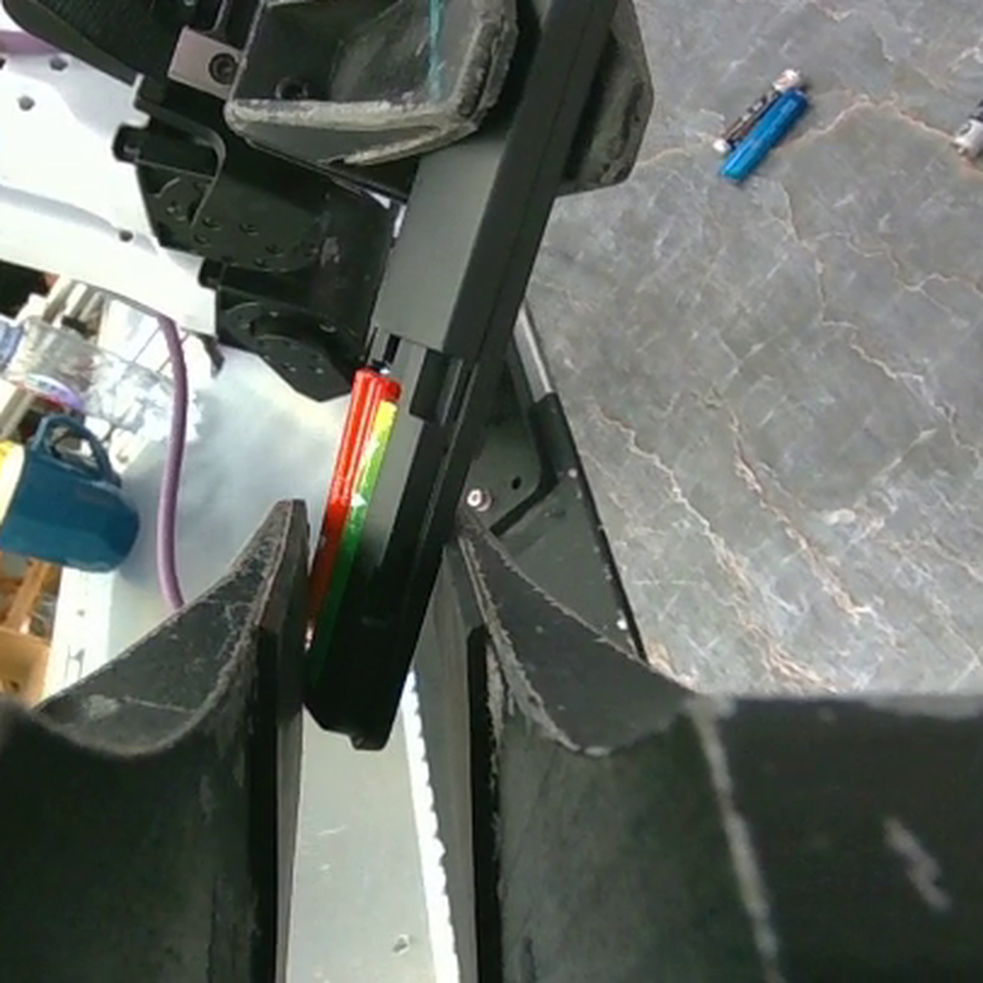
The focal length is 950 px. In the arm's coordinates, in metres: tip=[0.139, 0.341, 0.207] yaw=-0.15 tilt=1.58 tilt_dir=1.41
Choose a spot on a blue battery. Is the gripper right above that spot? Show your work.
Blue battery: at (766, 131)
Going straight down, the gripper lands at: (952, 779)
Gap right in the image ≈ 0.030 m, ignoring height (the point only appears left of the landing spot because of the viewpoint)
Gap up in the image ≈ 0.249 m
Image right, in the arm's axes = (cos(yaw), sin(yaw)) = (cos(-0.15), sin(-0.15)) = (0.989, -0.149)
Image up, in the arm's axes = (-sin(yaw), cos(yaw)) = (0.149, 0.989)
Move = gap right × image right + gap up × image up = 0.030 × (0.989, -0.149) + 0.249 × (0.149, 0.989) = (0.067, 0.242) m
Target = tip + move = (0.139, 0.341) + (0.067, 0.242) = (0.206, 0.583) m
Distance to move = √(0.067² + 0.242²) = 0.251 m
Lined up (within 0.02 m)? 0.251 ≥ 0.02, so no
